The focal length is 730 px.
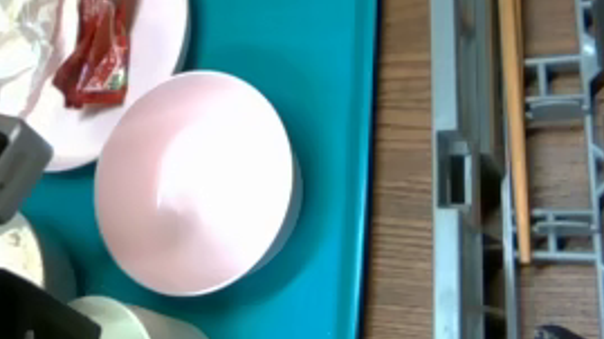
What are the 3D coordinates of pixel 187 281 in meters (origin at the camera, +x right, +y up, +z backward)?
(-0.060, -0.058, -0.380)

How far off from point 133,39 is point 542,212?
267 millimetres

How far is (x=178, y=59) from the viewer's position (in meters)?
0.44

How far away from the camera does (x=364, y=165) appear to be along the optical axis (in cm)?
38.7

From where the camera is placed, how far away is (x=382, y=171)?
15.61 inches

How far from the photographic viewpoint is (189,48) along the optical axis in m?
0.46

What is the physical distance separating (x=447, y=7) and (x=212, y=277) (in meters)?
0.18

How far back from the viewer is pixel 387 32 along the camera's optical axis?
41.3 cm

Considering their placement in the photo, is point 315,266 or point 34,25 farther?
point 34,25

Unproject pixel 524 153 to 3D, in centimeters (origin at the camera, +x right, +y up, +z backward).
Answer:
(9.6, 0.8, -34.7)

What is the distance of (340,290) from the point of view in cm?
38.9

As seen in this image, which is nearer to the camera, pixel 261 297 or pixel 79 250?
pixel 261 297

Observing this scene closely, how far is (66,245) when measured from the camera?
462 millimetres

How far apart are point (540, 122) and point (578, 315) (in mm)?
87

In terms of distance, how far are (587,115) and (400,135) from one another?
0.289 ft

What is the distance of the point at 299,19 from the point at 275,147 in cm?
9.3

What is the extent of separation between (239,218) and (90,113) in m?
0.14

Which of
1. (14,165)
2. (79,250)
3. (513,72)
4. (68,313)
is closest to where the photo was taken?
(14,165)

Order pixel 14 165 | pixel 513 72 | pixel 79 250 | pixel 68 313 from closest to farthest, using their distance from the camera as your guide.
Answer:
1. pixel 14 165
2. pixel 68 313
3. pixel 513 72
4. pixel 79 250

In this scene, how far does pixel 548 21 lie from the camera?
38.1cm

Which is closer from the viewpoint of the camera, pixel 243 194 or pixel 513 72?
pixel 513 72

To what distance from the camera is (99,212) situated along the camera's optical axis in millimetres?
398

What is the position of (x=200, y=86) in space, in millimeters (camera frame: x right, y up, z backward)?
(-56, 46, -398)
